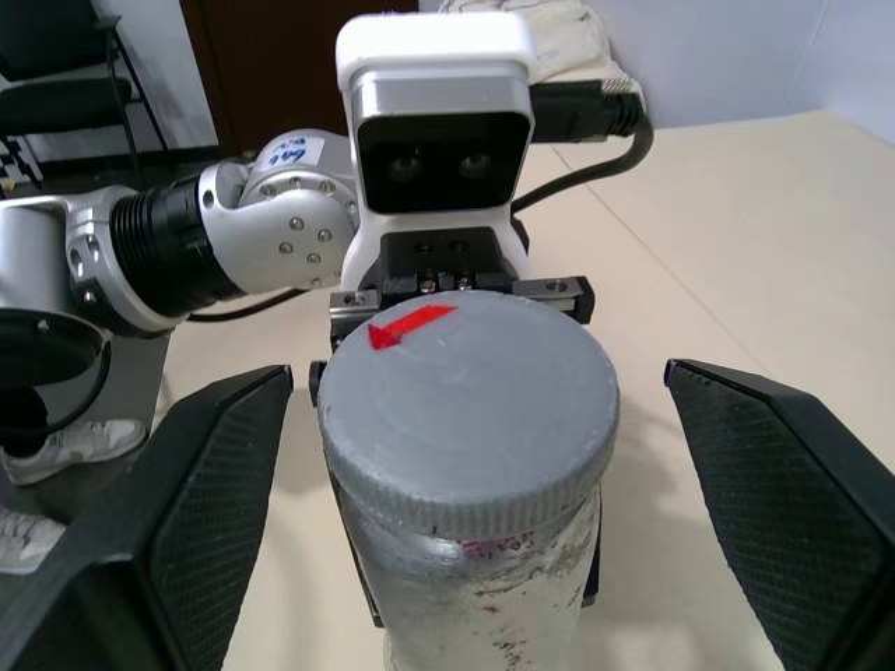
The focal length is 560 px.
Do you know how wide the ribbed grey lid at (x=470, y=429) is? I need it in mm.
44

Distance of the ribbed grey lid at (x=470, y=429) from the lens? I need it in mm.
75

